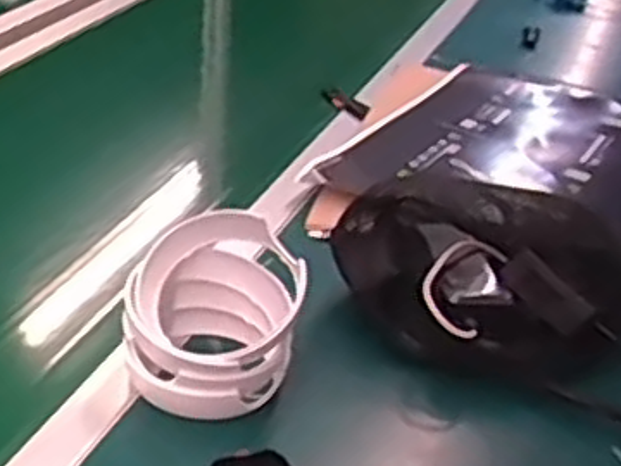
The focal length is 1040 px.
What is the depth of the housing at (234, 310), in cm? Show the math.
Endpoints: (213, 210), (213, 421)
True size ≈ 14.8 cm
Apparent size = 421 − 210 = 211 px
Distance from the camera = focal length × true size ÷ apparent size = 1040 × 14.8 ÷ 211 = 72.9 cm
